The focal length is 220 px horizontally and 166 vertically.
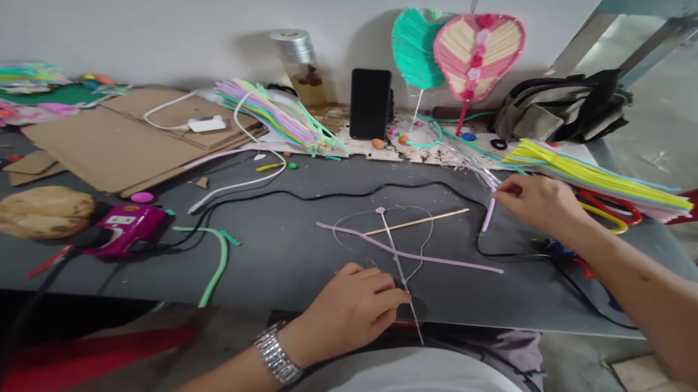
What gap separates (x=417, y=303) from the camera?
26.2cm

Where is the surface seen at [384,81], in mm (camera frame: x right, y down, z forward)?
(73, -299, 436)

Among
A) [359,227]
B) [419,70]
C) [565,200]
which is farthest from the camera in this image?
[419,70]

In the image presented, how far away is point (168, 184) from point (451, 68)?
597 millimetres

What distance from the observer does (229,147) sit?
50.1 centimetres

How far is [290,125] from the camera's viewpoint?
0.450 meters

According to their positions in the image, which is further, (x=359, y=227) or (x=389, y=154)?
(x=389, y=154)

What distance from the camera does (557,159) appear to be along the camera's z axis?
335mm

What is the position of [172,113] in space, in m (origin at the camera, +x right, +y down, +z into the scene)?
(-0.370, -0.233, 0.572)

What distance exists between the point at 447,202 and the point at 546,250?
0.180 m

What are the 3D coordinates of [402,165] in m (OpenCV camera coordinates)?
(0.111, -0.084, 0.435)

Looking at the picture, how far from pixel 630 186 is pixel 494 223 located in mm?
261

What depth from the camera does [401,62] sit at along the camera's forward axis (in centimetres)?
41.4

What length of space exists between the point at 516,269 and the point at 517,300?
5.3 cm

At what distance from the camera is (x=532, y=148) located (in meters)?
0.348

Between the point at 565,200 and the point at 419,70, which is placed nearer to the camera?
the point at 565,200

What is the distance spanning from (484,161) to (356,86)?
12.79 inches

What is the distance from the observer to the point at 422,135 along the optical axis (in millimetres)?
478

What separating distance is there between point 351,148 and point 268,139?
182mm

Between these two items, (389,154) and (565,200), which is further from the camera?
(389,154)

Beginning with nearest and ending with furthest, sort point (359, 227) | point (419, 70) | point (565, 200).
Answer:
1. point (565, 200)
2. point (359, 227)
3. point (419, 70)

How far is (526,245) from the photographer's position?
0.932 ft

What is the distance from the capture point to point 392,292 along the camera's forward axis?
22.9cm
